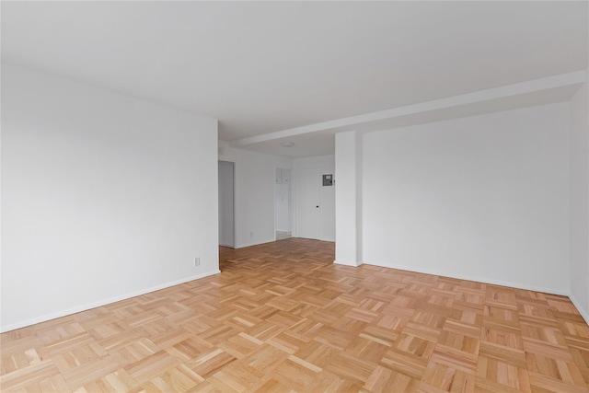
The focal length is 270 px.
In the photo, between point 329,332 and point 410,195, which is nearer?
point 329,332

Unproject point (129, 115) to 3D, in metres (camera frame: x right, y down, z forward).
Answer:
(-2.04, -1.00, 3.34)

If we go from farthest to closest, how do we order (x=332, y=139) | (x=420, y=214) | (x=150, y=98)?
(x=332, y=139), (x=420, y=214), (x=150, y=98)

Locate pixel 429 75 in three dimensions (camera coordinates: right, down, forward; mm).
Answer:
(1391, -1244, 2789)

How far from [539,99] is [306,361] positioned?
386cm

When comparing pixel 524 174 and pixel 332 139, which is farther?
pixel 332 139

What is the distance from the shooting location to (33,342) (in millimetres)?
2309

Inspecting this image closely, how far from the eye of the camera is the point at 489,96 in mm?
3152

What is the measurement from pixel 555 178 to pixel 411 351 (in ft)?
9.78

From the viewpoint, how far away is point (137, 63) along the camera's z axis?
2.52 m

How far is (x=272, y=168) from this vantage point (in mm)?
7215

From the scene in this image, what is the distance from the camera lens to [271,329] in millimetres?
2516

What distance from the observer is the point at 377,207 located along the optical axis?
4789 millimetres

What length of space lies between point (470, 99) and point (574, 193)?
5.15ft

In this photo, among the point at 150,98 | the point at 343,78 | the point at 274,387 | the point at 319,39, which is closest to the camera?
the point at 274,387

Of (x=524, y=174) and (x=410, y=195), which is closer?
(x=524, y=174)

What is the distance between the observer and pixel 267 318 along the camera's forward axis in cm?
272

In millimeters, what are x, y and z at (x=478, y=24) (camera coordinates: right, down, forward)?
(1329, -1246, 1957)

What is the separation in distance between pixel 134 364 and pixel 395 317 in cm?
233

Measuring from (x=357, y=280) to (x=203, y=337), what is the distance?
2.33 meters

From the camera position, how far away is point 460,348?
219 cm

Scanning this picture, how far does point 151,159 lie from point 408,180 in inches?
153

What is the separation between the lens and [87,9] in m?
1.77
